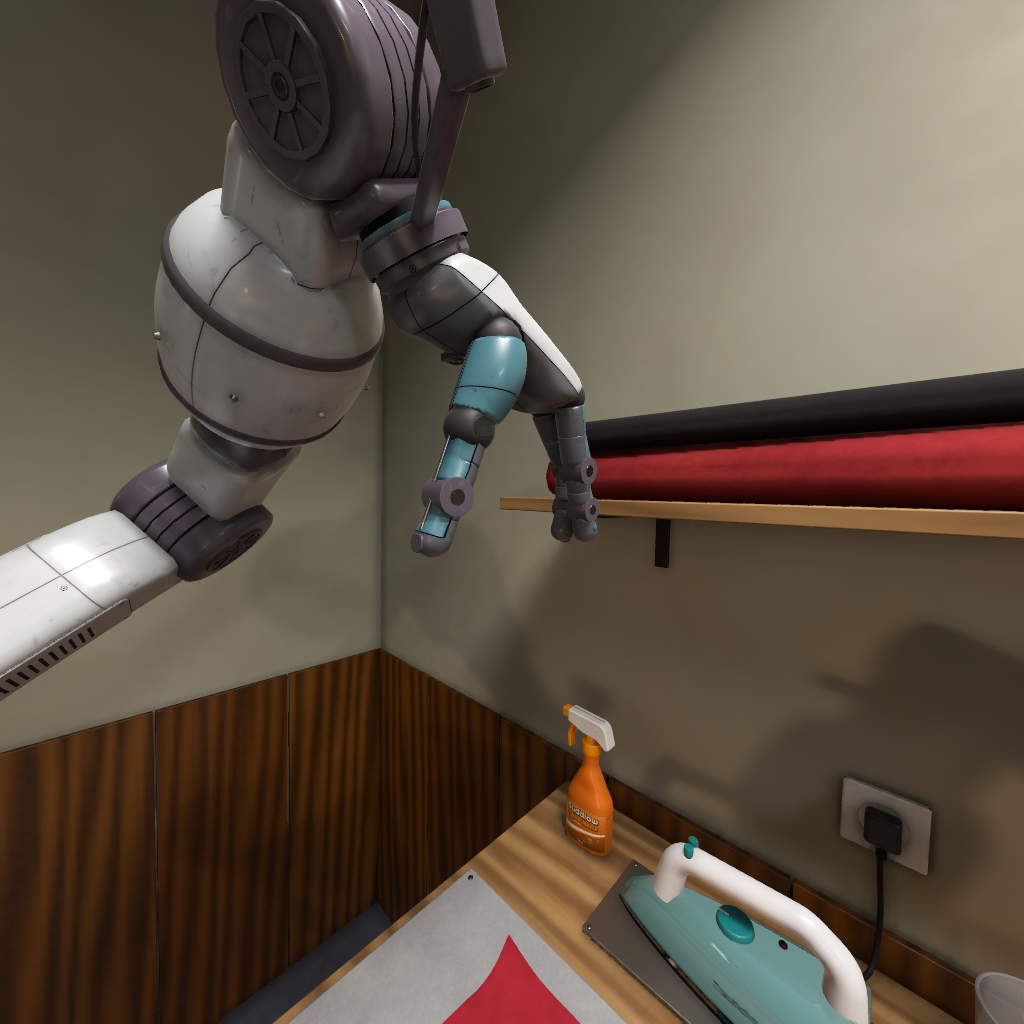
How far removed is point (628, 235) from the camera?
30.22 inches

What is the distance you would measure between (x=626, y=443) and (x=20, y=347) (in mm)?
1222

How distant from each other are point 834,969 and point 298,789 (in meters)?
1.357

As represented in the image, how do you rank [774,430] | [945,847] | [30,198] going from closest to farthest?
[774,430]
[945,847]
[30,198]

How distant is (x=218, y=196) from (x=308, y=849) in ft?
5.584

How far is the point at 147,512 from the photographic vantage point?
41.7 centimetres

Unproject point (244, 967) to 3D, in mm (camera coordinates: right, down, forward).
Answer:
(-771, 1313, 1174)

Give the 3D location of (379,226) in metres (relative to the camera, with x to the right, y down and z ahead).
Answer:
(-0.071, -0.152, 0.217)

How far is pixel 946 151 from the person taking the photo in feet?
1.588

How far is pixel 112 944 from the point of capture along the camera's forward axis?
96.8cm

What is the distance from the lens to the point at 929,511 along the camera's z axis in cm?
32.1

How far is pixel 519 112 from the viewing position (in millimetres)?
953

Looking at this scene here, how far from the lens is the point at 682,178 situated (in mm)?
697

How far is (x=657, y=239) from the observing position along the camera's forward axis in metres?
0.729

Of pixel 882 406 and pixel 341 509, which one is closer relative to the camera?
pixel 882 406

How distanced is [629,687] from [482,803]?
0.594m

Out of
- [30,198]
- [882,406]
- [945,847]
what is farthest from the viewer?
[30,198]

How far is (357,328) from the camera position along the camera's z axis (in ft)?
0.917

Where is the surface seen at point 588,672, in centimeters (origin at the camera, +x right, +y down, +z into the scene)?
(15.9, 33.3, 84.5)

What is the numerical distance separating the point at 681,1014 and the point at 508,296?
772 mm

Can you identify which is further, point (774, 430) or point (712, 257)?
point (712, 257)

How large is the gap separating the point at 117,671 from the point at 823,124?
1.689 m

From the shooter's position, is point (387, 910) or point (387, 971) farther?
point (387, 910)
